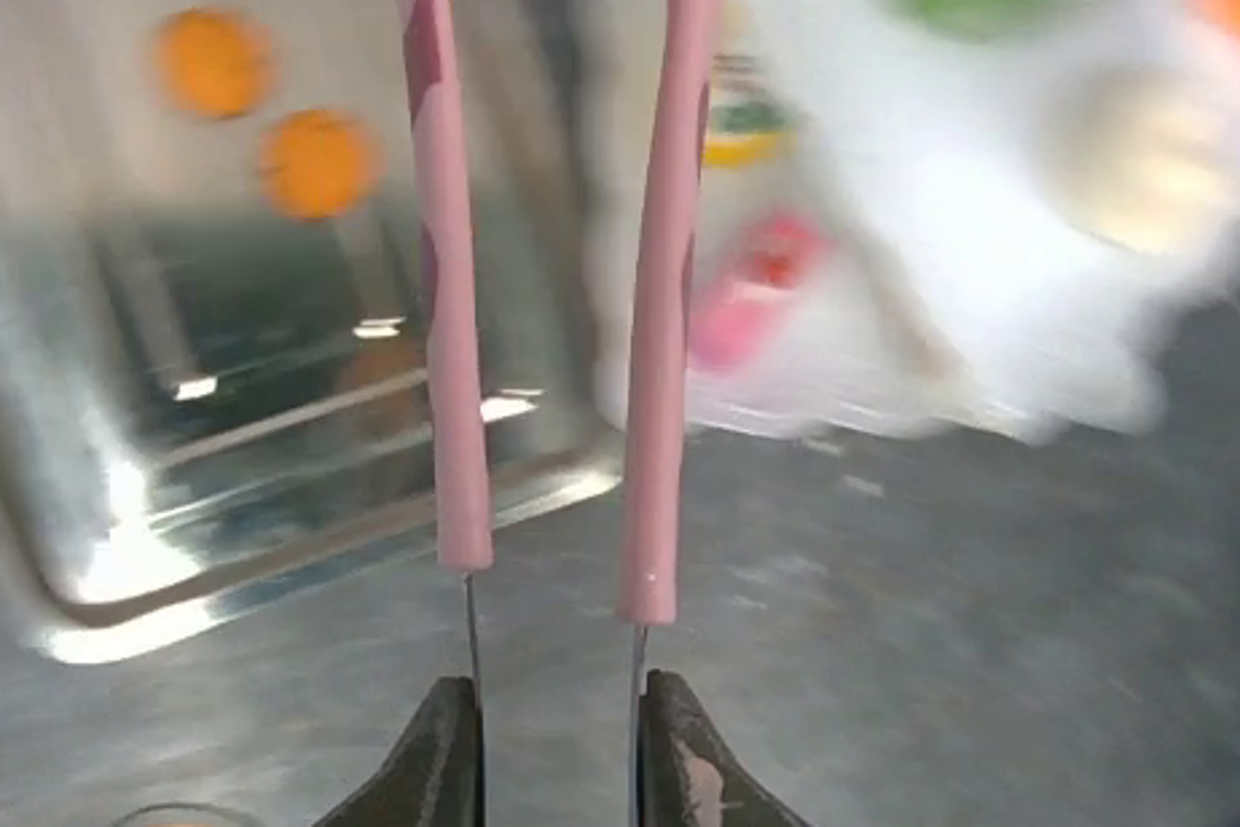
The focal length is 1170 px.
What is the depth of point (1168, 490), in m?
0.541
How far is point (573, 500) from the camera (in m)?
0.479
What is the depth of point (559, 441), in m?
0.479
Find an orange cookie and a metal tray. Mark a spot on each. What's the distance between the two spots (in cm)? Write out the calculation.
Orange cookie: pixel (208, 55), depth: about 44.6 cm
Metal tray: pixel (170, 336), depth: about 44.9 cm
Gap in the image plane: about 11.0 cm
Depth gap = 44.9 - 44.6 = 0.3 cm
Distance = sqrt(gap in the image plane^2 + depth gap^2) = sqrt(11.0^2 + 0.3^2) = 11.0 cm
